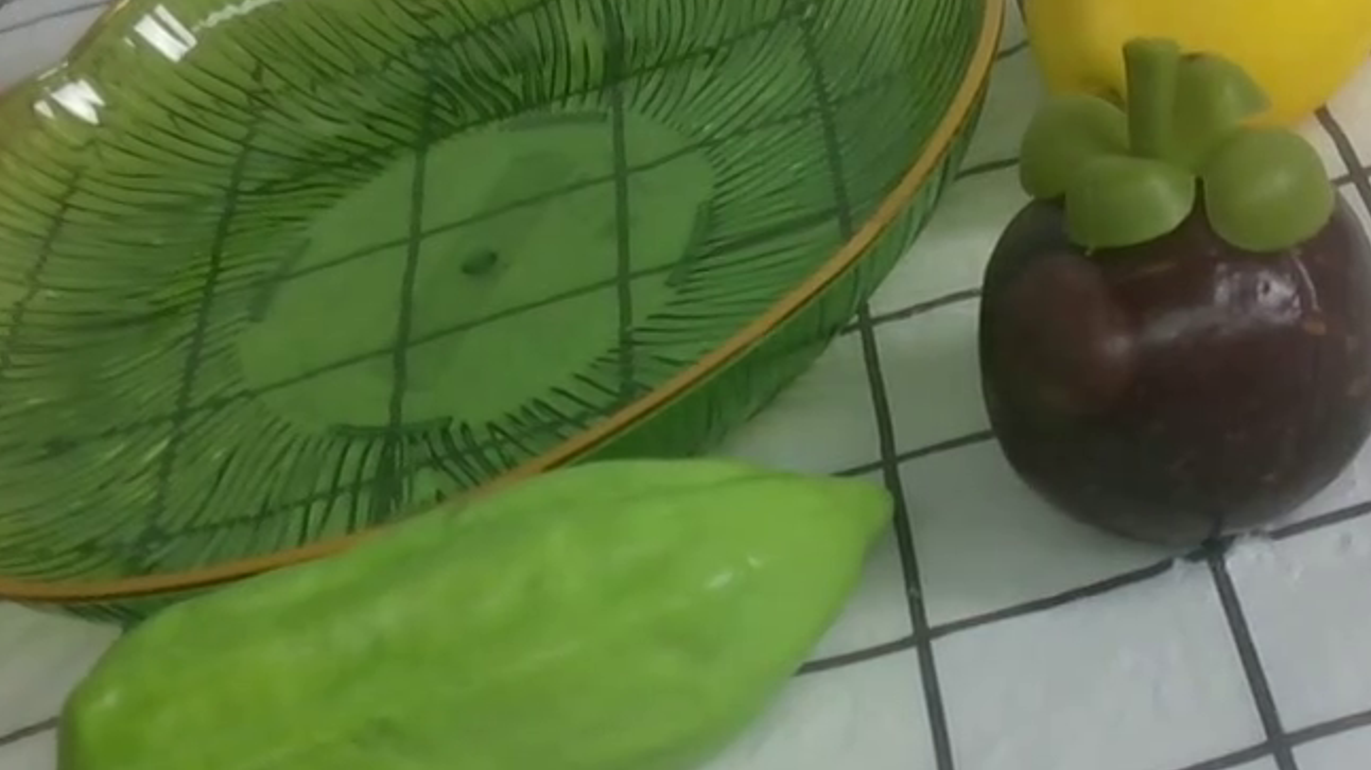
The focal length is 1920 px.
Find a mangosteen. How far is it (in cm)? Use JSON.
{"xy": [1178, 298], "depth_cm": 26.4}
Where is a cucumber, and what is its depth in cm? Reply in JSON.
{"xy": [434, 690], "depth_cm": 26.5}
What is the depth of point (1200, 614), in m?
0.29
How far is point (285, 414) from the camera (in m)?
0.39
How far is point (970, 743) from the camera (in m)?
0.28
